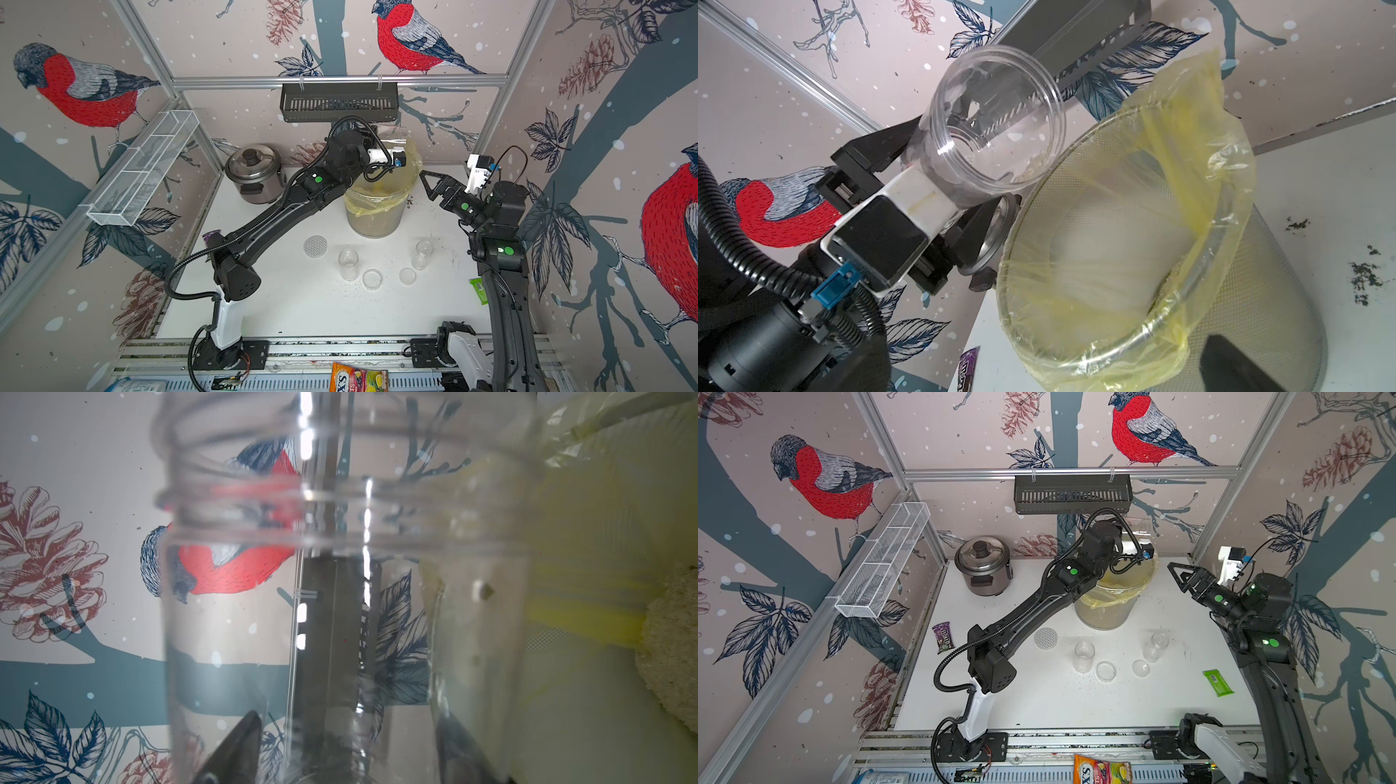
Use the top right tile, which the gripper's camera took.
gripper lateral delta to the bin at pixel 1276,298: 20.3 centimeters right
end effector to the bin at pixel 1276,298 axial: 14.3 centimeters
